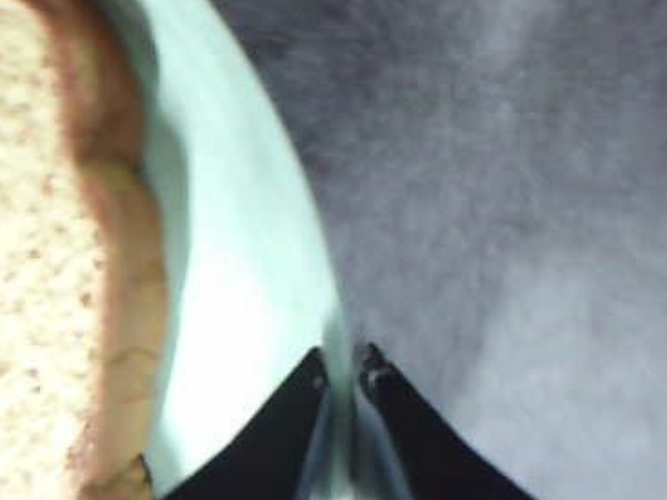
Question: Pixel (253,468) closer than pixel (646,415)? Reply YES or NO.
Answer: YES.

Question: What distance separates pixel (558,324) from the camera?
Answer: It's about 16.0 cm away.

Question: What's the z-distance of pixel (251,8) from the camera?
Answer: I'd estimate 15.6 cm.

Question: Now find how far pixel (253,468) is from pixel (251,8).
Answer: The distance is about 9.5 cm.

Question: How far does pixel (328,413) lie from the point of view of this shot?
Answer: 10.9 cm from the camera.

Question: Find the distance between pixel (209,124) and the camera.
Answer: Somewhere near 15.2 cm.

